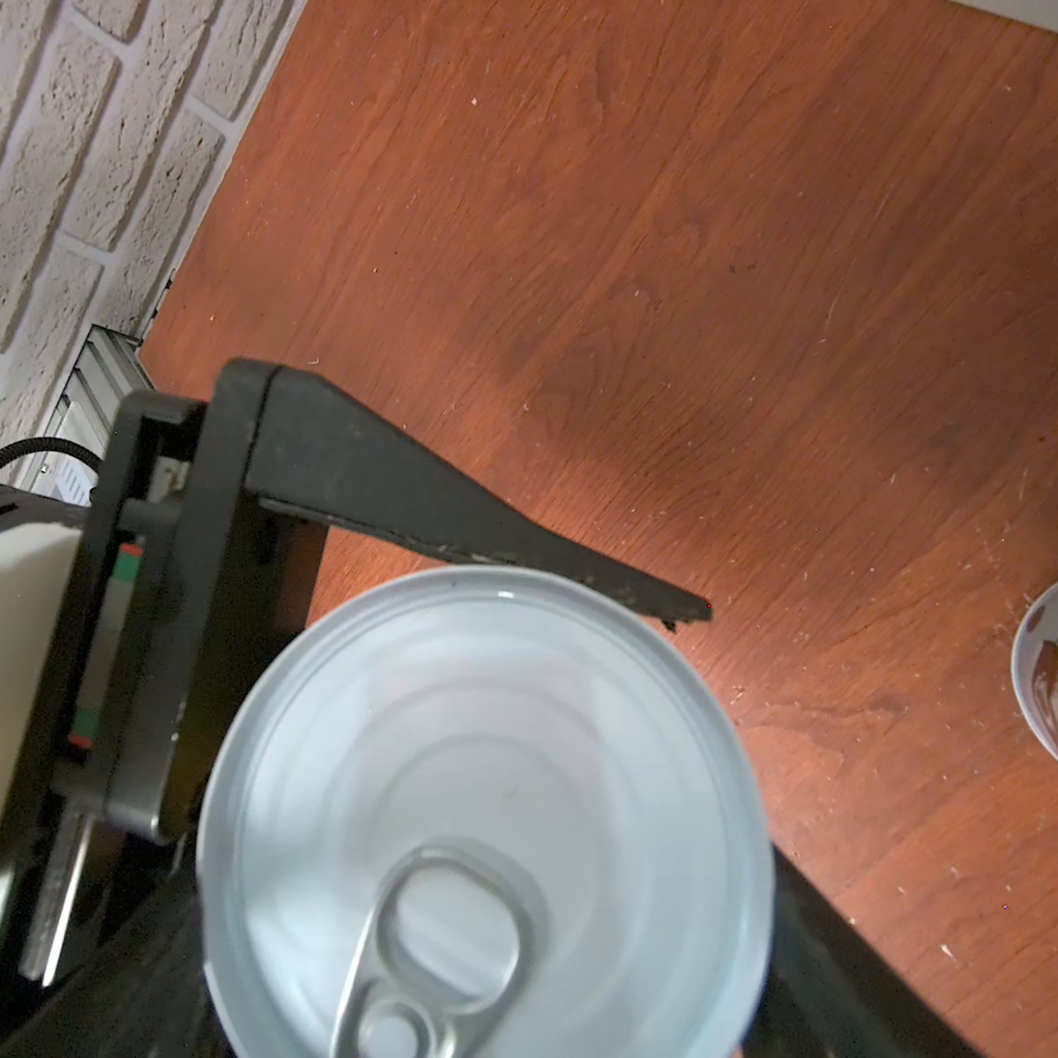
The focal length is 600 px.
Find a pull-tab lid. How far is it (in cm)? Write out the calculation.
Location: (488, 850)
Endpoints: (204, 812), (763, 812)
Apparent size = 763 − 204 = 559 px
True size ≈ 7.3 cm
Depth = focal length × true size ÷ apparent size = 600 × 7.3 ÷ 559 = 7.8 cm
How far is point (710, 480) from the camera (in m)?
0.26
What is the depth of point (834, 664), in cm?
23.1
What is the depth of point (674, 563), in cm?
26.6
